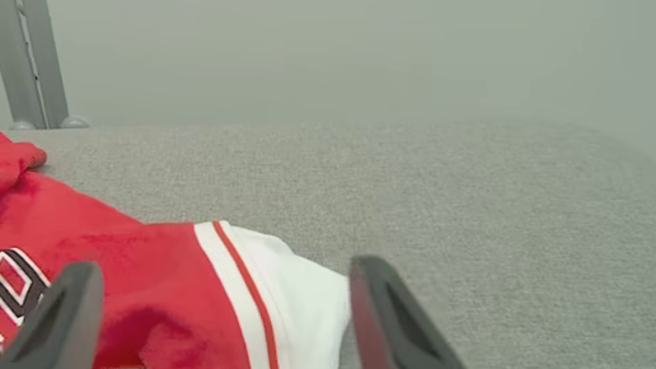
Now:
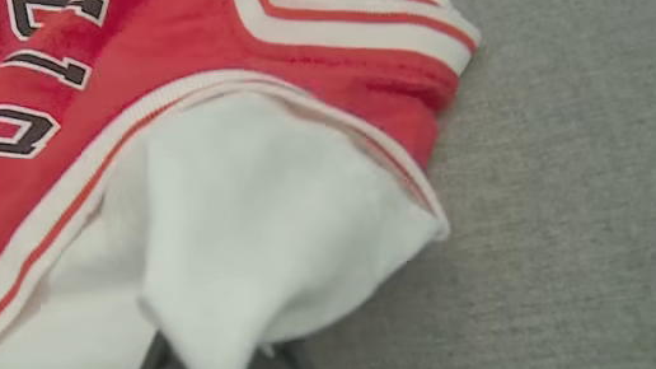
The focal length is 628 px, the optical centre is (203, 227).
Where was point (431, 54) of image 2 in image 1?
hidden
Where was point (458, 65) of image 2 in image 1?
hidden
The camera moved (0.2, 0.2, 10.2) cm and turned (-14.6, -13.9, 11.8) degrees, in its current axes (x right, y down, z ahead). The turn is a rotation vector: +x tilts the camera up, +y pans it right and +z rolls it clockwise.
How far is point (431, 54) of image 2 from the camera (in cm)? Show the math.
Match in image 1: hidden, so can't triangulate
Depth by eye ≈ 16.9 cm
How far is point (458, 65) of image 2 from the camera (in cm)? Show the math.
Match in image 1: hidden, so can't triangulate
Depth by eye ≈ 17.1 cm
